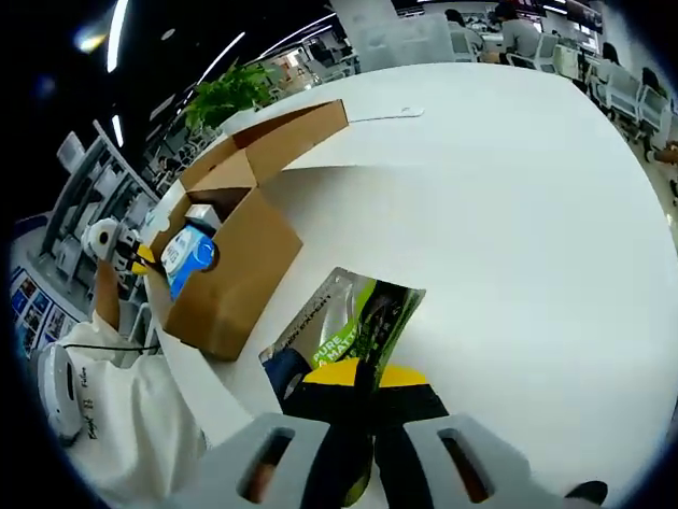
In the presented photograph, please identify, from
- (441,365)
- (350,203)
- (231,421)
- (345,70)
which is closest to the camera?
(441,365)

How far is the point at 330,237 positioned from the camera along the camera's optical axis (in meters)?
0.236

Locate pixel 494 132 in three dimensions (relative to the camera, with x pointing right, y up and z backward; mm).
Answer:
(214, 175, -229)

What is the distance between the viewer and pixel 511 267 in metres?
0.137

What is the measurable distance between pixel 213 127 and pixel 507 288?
94.6 cm

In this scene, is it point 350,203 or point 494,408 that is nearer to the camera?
point 494,408

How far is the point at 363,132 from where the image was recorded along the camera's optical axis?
1.179 ft

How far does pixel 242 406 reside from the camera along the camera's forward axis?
17.0 cm

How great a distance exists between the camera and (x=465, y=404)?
4.11 inches

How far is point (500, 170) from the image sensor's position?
0.191 m

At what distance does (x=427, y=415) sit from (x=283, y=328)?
0.160 m

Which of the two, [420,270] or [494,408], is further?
[420,270]

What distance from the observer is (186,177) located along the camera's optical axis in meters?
0.349

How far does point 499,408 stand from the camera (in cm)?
9.1

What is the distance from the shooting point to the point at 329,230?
0.796 ft

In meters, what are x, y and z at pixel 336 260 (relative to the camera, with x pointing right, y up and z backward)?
(-0.002, -0.006, -0.215)

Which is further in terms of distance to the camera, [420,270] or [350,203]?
[350,203]

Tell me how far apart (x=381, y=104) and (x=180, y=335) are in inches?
21.14

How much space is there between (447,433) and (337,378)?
0.051 meters

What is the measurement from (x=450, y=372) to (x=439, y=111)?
401 millimetres

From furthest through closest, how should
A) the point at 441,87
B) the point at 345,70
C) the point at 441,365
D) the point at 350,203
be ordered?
the point at 345,70
the point at 441,87
the point at 350,203
the point at 441,365

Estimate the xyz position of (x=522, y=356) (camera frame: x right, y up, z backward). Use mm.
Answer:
(120, -68, -102)

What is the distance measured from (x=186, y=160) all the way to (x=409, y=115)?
218.06 inches
